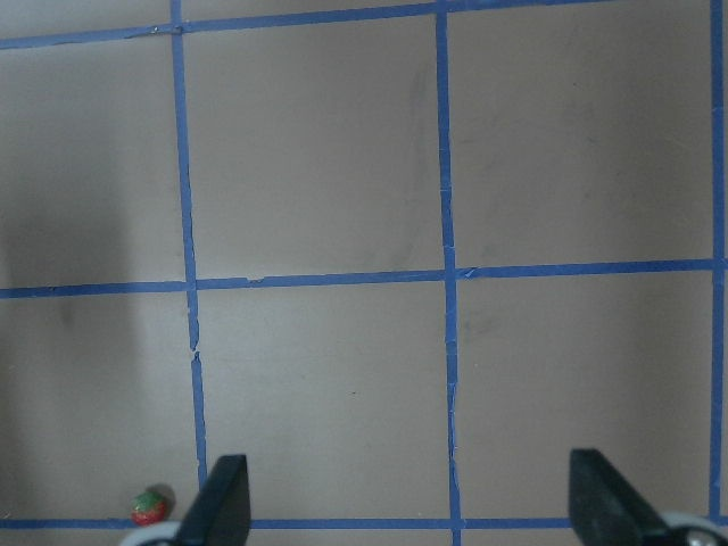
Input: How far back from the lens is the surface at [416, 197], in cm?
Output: 47.9cm
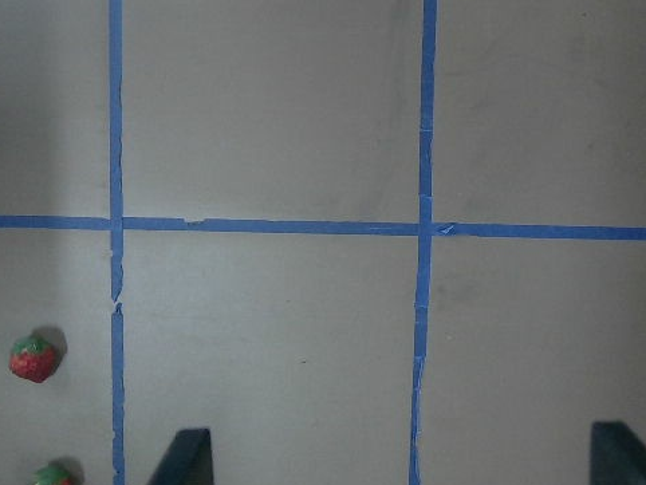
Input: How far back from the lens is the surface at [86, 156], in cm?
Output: 49.4cm
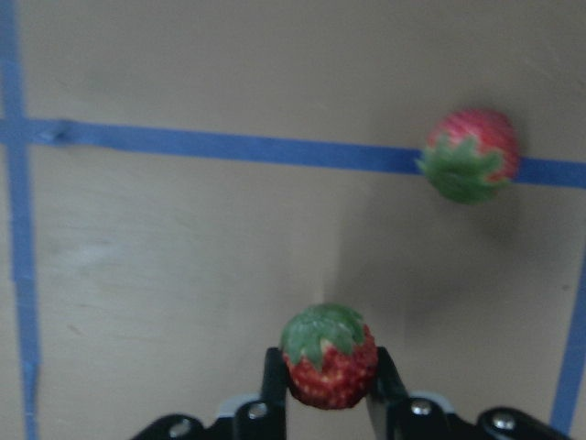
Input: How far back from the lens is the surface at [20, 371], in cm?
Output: 19.2cm
